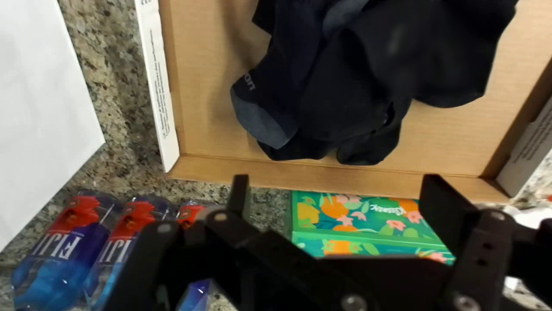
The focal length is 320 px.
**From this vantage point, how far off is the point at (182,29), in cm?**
Around 29.9 cm.

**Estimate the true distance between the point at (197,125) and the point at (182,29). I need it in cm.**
The distance is about 10.4 cm.

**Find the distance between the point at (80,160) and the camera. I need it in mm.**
348 mm, roughly.

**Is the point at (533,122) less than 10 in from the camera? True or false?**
False

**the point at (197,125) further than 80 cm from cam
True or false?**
False

